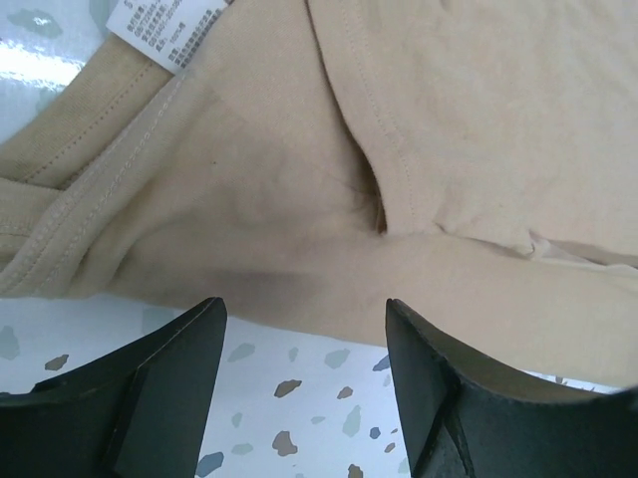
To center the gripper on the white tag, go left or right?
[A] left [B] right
[A]
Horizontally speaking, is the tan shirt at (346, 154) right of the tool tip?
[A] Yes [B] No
[A]
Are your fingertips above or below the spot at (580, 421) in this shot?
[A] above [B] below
[A]
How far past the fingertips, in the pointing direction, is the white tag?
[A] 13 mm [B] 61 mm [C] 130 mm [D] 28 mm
[B]
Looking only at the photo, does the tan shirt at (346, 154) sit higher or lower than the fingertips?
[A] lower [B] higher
[B]
